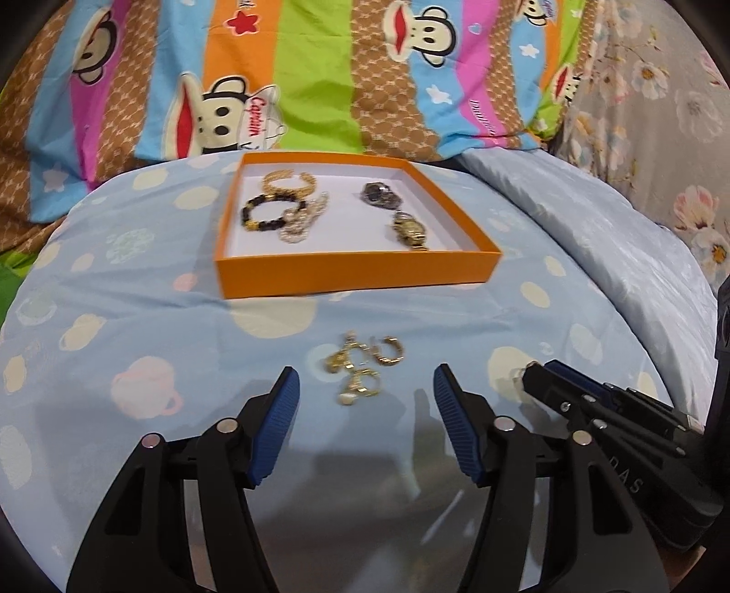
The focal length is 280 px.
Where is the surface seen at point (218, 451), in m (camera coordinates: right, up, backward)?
(-0.041, -0.043, -0.062)

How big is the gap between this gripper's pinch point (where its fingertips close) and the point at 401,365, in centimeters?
3.4

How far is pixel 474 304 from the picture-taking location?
0.671 ft

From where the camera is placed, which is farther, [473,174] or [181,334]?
[473,174]

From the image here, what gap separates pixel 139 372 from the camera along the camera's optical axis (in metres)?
0.117

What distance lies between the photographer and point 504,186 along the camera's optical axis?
1.321 feet

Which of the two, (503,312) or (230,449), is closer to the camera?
(230,449)

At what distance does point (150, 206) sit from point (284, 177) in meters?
0.158

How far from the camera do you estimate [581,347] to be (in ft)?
0.625

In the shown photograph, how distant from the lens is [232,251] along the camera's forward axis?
0.193m

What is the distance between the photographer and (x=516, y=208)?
39.1 centimetres

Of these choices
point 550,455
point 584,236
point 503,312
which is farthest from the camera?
point 584,236

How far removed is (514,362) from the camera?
0.557 feet

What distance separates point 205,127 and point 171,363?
40.0cm

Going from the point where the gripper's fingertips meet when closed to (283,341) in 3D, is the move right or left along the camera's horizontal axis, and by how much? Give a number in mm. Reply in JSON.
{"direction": "left", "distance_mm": 46}

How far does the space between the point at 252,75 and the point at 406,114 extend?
30.5 cm

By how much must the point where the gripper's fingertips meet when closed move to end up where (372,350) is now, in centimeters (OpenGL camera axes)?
(0.5, 0.4, -3.0)

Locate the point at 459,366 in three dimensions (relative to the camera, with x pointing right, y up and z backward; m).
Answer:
(0.058, -0.043, -0.162)

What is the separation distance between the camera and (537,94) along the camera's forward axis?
23.13 inches

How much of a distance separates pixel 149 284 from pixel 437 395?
20.0 cm

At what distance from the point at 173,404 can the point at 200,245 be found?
13.3 cm

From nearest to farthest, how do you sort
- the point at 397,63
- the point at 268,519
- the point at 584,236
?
the point at 268,519 → the point at 584,236 → the point at 397,63

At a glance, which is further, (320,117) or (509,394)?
(320,117)

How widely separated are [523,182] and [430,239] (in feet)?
0.932

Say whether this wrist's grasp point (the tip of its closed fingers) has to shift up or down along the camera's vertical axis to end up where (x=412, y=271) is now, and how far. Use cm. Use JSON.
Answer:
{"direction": "up", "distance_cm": 5.2}

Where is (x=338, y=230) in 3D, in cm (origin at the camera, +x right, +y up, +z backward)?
(-2.3, 5.7, -24.1)

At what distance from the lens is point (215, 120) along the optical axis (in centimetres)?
33.8
